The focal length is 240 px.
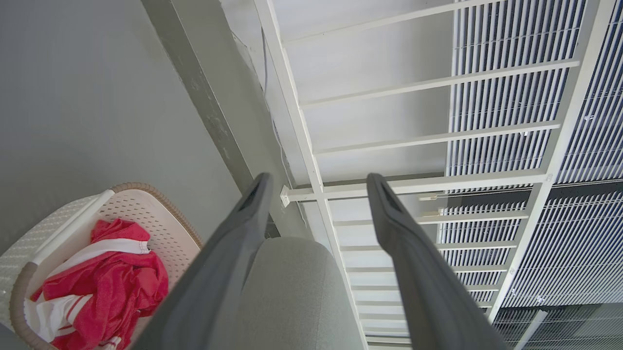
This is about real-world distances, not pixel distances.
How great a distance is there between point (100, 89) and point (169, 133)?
0.524 feet

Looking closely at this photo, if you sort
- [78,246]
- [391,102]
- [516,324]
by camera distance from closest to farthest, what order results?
[78,246]
[391,102]
[516,324]

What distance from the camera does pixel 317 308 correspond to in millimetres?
547

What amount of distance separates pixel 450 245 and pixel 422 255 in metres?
1.17

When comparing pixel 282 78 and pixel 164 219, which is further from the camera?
pixel 282 78

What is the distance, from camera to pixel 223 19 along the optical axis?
2.308 feet

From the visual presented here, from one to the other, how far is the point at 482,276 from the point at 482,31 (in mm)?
1045

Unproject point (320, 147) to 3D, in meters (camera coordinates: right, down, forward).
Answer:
(0.051, -0.093, 1.104)

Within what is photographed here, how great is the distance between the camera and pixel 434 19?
2.456ft

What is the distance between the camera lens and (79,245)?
1.155 feet

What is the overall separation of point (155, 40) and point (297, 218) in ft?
2.84

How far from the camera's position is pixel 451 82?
0.64 metres

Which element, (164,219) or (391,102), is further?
(391,102)

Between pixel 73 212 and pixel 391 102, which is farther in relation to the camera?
pixel 391 102

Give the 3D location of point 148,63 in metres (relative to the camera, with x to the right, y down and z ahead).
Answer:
(-0.358, -0.231, 0.516)

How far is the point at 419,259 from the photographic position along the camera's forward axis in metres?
0.06

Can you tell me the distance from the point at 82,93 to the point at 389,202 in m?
0.53

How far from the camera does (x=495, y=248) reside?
0.98m

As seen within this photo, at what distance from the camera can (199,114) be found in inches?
25.81

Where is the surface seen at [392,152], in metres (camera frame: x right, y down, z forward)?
(0.366, -0.068, 1.061)

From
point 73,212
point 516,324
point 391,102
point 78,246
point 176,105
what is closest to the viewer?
point 73,212

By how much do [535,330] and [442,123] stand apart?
63.91 inches

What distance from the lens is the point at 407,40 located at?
80.3cm
